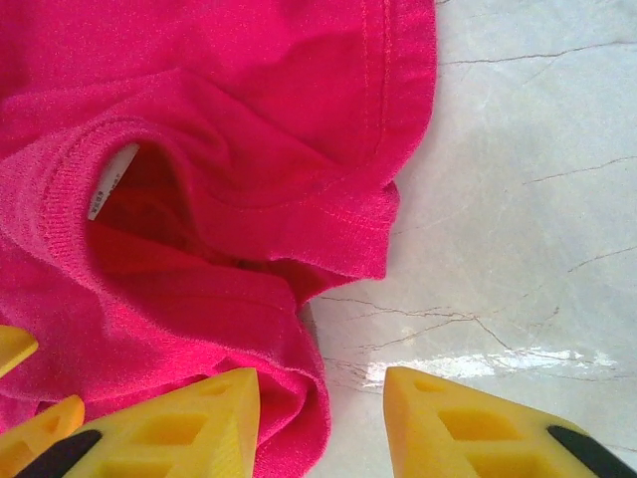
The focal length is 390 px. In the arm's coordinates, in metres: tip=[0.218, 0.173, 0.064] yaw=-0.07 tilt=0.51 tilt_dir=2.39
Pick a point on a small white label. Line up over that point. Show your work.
Small white label: pixel (107, 181)
Spot straight below the gripper: (379, 315)
Gap right in the image: about -0.061 m
Gap up in the image: about 0.050 m
Image right, in the arm's axes = (cos(yaw), sin(yaw)) = (cos(-0.07), sin(-0.07)) = (0.998, -0.070)
Image up, in the arm's axes = (-sin(yaw), cos(yaw)) = (0.070, 0.998)
Move = gap right * image right + gap up * image up = -0.061 * (0.998, -0.070) + 0.050 * (0.070, 0.998) = (-0.057, 0.054) m
Target = tip + move = (0.218, 0.173) + (-0.057, 0.054) = (0.161, 0.227) m
Length of the move = sqrt((-0.057)^2 + 0.054^2) = 0.079 m
Lined up before the move (within 0.02 m)? 0.079 >= 0.02, so no
